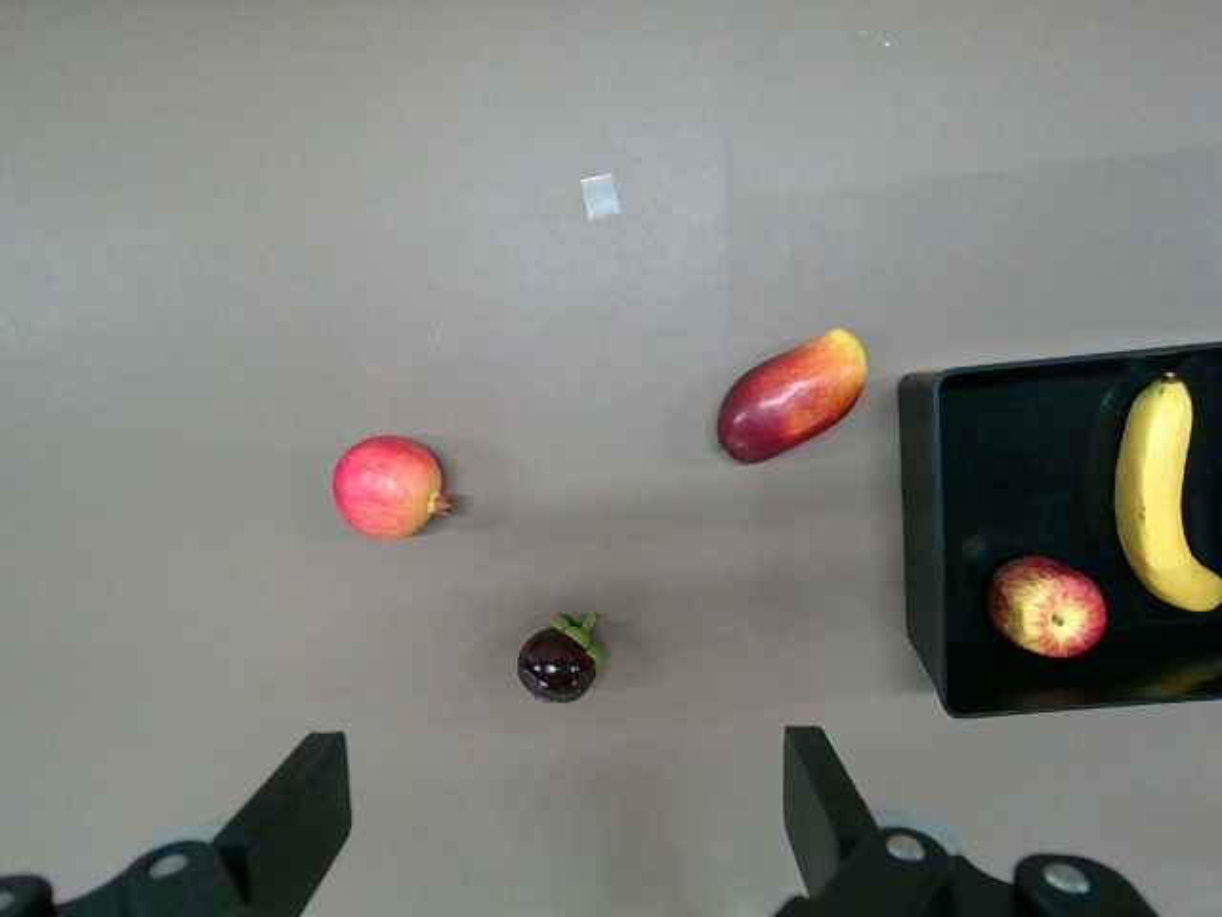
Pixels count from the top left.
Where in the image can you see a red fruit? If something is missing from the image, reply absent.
(386,486)
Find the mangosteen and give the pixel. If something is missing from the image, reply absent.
(558,661)
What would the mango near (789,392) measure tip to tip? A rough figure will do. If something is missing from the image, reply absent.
12 centimeters
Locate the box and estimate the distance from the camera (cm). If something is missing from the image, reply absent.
(921,535), 53 centimeters
